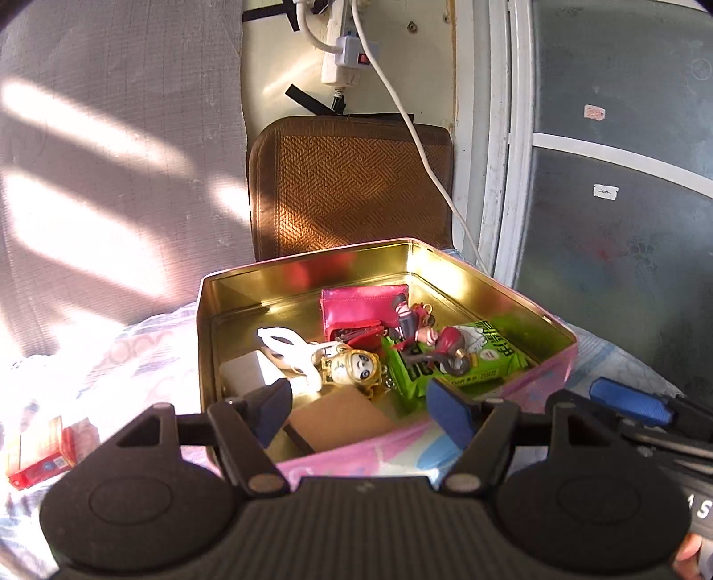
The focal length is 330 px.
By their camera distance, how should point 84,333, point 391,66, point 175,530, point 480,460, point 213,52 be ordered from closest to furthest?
point 175,530
point 480,460
point 213,52
point 84,333
point 391,66

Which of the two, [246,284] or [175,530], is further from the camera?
[246,284]

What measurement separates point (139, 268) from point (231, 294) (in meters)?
0.13

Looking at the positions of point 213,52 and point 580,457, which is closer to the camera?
point 580,457

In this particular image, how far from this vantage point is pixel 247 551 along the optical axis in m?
0.04

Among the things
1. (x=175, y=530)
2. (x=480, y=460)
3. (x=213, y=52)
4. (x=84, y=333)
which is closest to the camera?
(x=175, y=530)

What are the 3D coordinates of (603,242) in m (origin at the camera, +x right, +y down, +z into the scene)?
(0.347, -0.093, 0.388)

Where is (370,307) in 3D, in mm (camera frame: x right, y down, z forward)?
(6, 0, 363)

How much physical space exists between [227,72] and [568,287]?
58.0 cm

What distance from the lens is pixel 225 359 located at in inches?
13.20

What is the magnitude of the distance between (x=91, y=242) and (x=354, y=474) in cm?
39.6

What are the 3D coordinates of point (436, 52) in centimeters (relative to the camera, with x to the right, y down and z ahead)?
(12.4, -44.5, 44.7)

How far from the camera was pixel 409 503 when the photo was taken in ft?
0.18

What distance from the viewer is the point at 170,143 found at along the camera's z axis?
0.31 m

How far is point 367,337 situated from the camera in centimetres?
33.0

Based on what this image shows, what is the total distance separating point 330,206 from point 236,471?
0.42 metres

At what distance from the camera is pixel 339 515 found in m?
0.05

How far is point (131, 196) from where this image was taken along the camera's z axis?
31.1 cm

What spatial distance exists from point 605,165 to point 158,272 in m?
0.62

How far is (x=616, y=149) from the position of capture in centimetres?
31.7

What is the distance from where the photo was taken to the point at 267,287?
1.391ft

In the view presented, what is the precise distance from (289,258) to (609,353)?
1.391 feet

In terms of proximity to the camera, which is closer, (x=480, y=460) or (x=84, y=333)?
(x=480, y=460)
